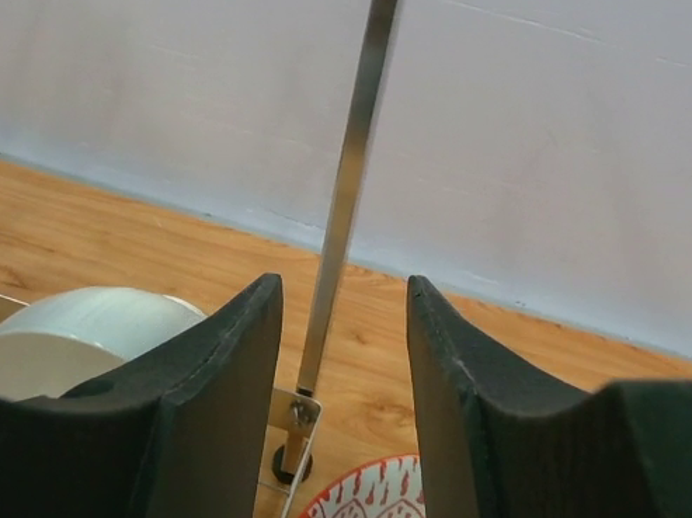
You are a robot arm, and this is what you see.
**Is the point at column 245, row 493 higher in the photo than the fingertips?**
No

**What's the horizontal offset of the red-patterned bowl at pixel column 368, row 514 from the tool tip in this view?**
Right by 0.007m

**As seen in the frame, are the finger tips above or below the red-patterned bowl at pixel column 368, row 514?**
Above

